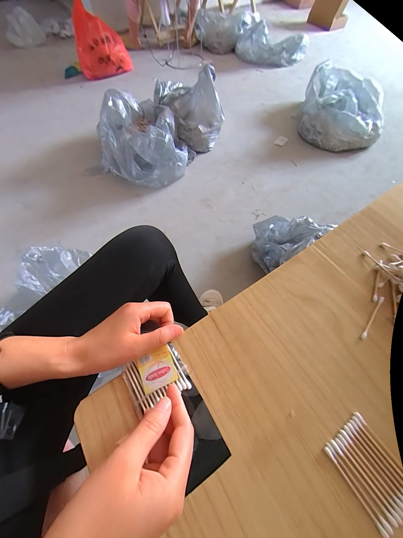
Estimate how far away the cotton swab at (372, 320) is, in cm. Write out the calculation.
Edges: (382, 296), (362, 340)
Real size ≈ 6.2 cm
Size in the image = √((382 - 362)² + (340 - 296)²) = 48 px
Focal length ≈ 200 px
Distance = focal length × real size / size in the image = 200 × 6.2 / 48 = 25.8 cm
